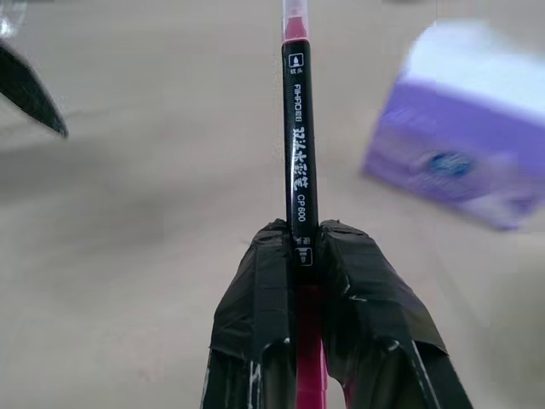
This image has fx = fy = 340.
In this image, the depth of the spot at pixel (380, 155) is roughly 240 mm.
The slim black pen at (298, 128) lies at roughly 96 mm from the camera.
Judging by eye, the spot at pixel (111, 353) is 196 mm from the camera.
The spot at pixel (501, 118) has a depth from the camera of 215 mm.
The distance from the camera to the spot at pixel (481, 323) is 206 mm.
The spot at pixel (111, 353) and the slim black pen at (298, 128) are 181 mm apart.
From the lens, the spot at pixel (466, 70) is about 237 mm away.
